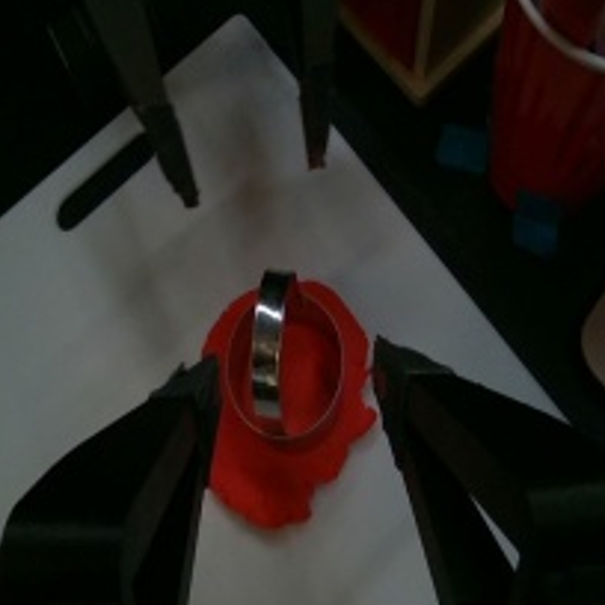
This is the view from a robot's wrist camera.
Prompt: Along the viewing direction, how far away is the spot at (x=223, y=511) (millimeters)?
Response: 255

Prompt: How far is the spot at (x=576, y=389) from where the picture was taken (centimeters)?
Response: 25.9

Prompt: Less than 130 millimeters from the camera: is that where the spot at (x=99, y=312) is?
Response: nope

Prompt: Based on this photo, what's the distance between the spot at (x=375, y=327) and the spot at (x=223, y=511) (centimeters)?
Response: 11.8

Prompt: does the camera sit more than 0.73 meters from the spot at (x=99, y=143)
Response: nope

